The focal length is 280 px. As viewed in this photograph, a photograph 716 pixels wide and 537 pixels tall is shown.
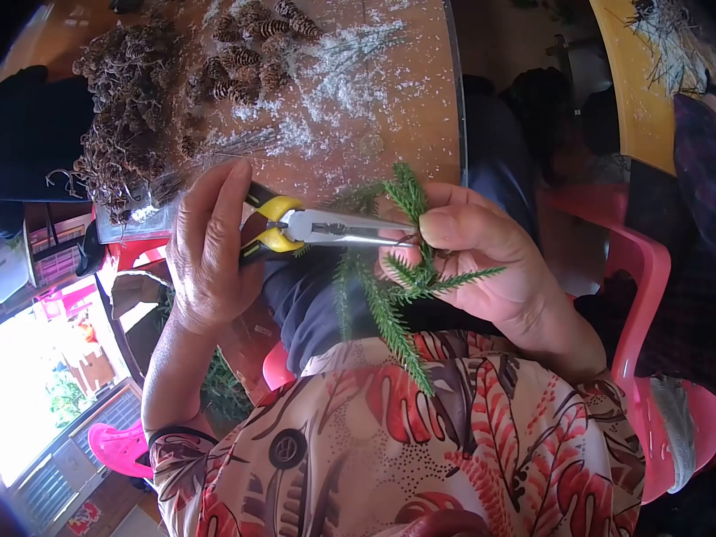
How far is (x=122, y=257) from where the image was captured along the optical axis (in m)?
0.563

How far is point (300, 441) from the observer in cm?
19.1

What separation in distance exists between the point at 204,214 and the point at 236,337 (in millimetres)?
395

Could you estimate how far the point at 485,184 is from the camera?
32.9 cm

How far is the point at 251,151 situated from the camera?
27.8cm

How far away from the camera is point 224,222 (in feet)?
0.470

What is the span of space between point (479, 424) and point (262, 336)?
46.5 cm

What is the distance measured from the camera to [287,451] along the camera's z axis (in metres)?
0.186

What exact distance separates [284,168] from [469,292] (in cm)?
22.1

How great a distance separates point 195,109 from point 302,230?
305 millimetres

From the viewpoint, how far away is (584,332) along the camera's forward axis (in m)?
0.184

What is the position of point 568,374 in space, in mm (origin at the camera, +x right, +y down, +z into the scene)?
(196, 97, 187)

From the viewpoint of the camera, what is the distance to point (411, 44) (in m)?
0.198

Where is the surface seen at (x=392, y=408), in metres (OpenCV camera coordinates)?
(0.027, 0.110, 0.196)

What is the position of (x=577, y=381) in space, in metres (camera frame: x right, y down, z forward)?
(0.213, 0.108, 0.187)

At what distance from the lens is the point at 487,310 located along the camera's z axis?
16.8 centimetres
